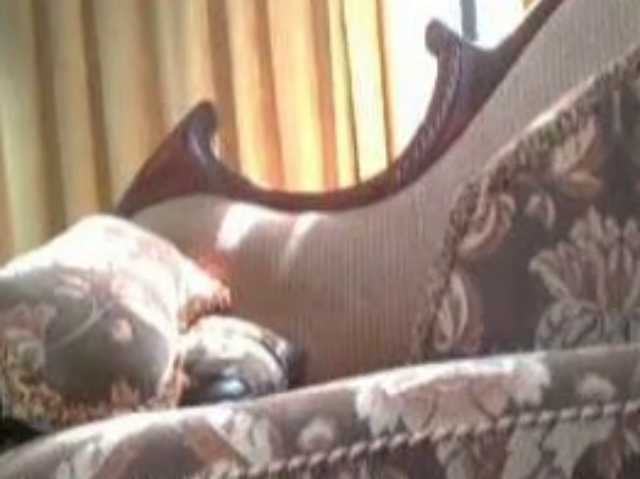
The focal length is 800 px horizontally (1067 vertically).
Query: what's the real distance the spot at 81,145 to the spot at 389,76
Roughly is fine.
Result: approx. 1.0 metres
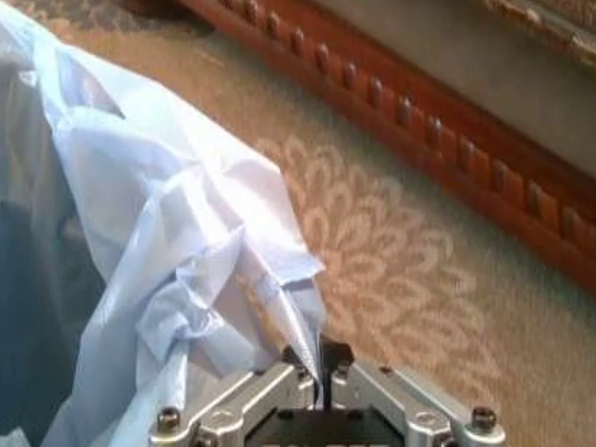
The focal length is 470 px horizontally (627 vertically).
Query: what's the real distance the spot at 214,46 to the spot at 562,82
Roughly is fine.
Result: approx. 0.6 metres
